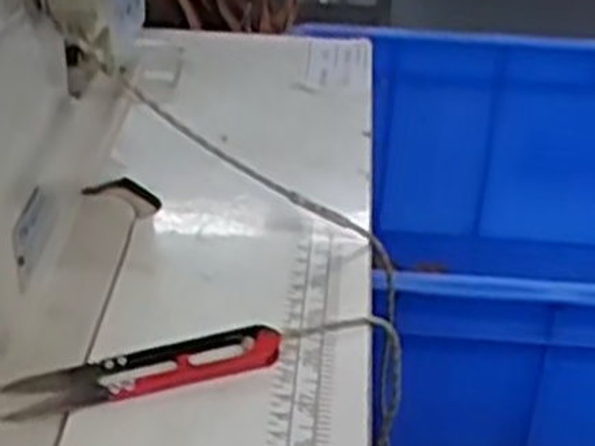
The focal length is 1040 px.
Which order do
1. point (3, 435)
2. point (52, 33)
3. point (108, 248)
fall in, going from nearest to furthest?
point (3, 435)
point (52, 33)
point (108, 248)

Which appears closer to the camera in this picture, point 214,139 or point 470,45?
point 214,139

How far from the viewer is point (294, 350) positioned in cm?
41.9

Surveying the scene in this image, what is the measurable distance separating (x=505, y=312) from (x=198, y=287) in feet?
0.655

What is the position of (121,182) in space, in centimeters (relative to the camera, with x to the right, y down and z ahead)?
(-8.6, -2.0, 51.3)

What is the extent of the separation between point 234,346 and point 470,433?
26.7cm

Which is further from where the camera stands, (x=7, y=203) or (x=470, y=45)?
(x=470, y=45)

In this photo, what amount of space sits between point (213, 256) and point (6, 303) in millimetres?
102

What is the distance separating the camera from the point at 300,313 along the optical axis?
439mm

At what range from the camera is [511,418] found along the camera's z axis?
0.623 m

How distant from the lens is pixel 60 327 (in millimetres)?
443

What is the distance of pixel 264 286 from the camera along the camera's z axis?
1.481ft

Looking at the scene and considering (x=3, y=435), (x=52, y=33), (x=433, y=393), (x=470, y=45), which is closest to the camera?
(x=3, y=435)

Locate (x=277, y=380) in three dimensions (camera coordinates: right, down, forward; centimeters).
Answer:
(-0.8, 6.1, 40.4)

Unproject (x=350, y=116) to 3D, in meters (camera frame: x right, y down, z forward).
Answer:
(0.029, -0.059, 0.579)

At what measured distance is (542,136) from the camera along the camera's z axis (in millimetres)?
864

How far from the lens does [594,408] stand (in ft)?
2.010

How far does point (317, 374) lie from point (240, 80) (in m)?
0.262

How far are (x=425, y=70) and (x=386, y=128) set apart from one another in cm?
6.0

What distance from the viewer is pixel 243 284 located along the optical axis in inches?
17.66

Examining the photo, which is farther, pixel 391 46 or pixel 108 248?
pixel 391 46

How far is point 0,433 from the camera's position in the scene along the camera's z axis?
1.235 ft

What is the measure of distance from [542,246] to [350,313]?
1.766 feet
